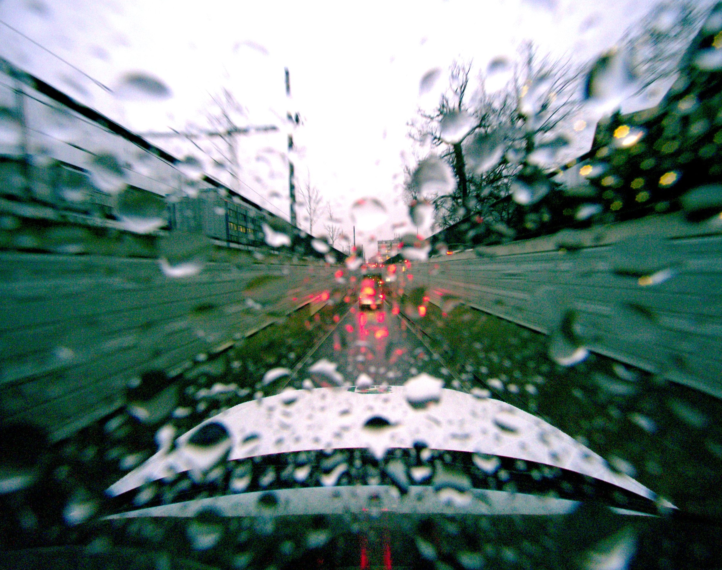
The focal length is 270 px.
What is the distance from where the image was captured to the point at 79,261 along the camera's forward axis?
6.58 feet

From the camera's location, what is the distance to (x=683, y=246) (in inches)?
91.7

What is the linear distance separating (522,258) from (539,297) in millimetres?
794

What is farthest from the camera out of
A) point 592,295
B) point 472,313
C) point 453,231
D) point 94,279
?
point 453,231

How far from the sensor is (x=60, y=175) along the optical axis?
2.10 meters

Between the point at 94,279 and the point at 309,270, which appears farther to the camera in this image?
the point at 309,270

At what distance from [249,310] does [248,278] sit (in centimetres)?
56

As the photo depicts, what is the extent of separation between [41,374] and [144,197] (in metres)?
1.87

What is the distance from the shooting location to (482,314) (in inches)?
262

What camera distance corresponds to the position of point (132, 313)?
242 centimetres

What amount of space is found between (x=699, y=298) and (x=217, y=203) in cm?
567

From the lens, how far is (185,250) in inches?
128

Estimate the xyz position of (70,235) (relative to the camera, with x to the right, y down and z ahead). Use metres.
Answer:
(-2.18, -0.35, 1.99)

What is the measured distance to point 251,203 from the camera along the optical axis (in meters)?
5.51

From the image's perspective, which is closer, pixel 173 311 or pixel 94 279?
pixel 94 279

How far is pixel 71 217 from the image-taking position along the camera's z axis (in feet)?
6.58

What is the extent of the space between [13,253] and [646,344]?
507cm

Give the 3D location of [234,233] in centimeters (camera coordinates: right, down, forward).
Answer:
(-233, -87, 476)

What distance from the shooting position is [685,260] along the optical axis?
7.57 ft

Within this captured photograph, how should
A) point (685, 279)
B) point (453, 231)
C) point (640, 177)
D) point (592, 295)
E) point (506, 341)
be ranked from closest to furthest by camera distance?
point (685, 279) < point (640, 177) < point (592, 295) < point (506, 341) < point (453, 231)

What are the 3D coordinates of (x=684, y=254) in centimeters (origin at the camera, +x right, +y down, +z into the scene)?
(273, -25, 232)

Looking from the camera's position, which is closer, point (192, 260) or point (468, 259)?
point (192, 260)

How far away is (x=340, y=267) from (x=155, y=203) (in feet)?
52.8
